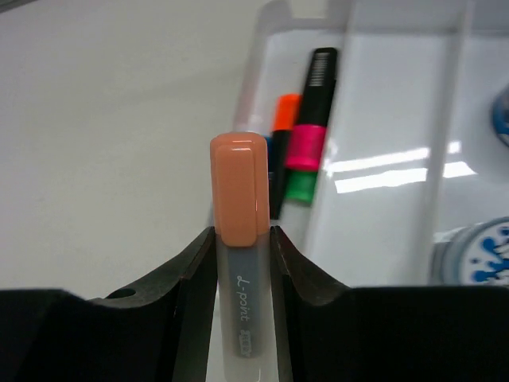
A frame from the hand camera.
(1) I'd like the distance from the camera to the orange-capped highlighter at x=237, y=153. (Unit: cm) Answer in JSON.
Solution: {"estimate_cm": 11.7}
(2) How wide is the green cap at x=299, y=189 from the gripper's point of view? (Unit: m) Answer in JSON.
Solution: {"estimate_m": 0.021}
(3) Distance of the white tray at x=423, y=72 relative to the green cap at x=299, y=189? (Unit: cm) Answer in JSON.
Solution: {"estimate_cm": 13.9}
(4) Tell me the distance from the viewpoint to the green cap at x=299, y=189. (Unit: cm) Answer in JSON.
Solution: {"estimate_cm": 24.9}
